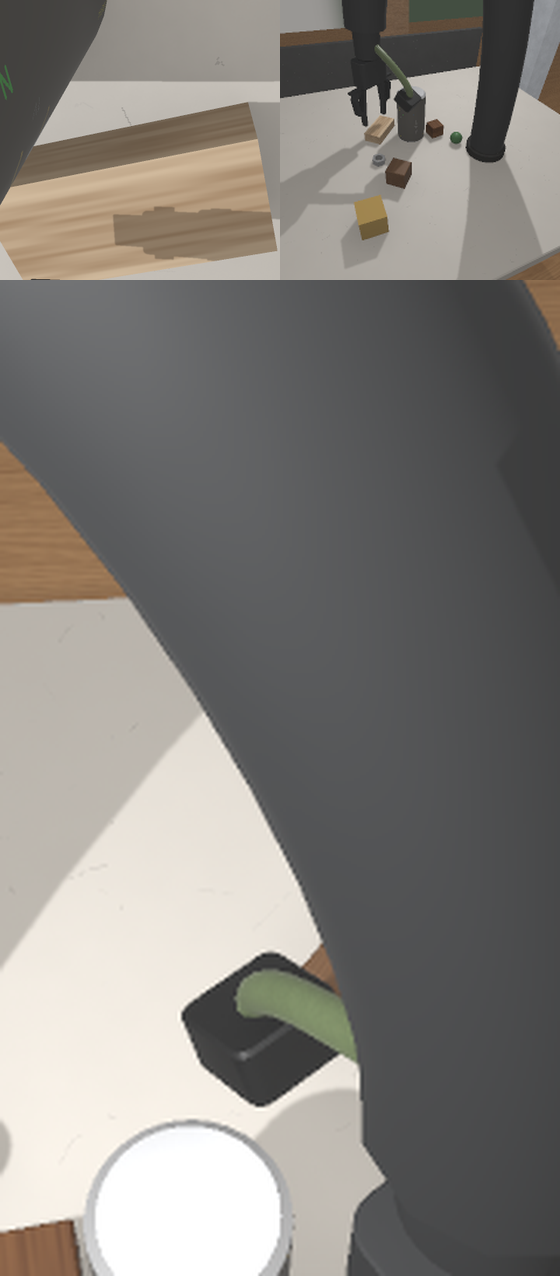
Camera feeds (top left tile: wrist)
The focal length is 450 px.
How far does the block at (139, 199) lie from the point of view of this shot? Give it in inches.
About 5.2 in.
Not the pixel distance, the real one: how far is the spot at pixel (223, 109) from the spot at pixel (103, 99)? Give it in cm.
About 3.7 cm.
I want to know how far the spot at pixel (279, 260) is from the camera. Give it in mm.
About 170 mm.
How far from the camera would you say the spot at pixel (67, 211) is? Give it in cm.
About 13.7 cm.
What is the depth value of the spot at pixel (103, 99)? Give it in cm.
About 14.2 cm.
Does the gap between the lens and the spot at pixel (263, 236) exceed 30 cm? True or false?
False.
